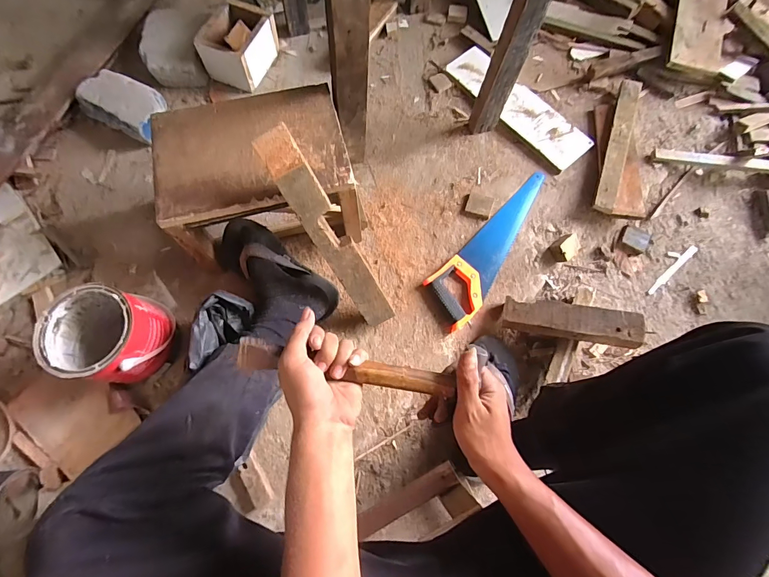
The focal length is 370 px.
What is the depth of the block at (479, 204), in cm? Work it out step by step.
Endpoints: (466, 202), (492, 210)
Physical span ~ 6.2 cm
Apparent span = sqrt((492 - 466)**2 + (210 - 202)**2) = 27 px
Distance = focal length * physical span / apparent span = 370 * 6.2 / 27 = 85.0 cm
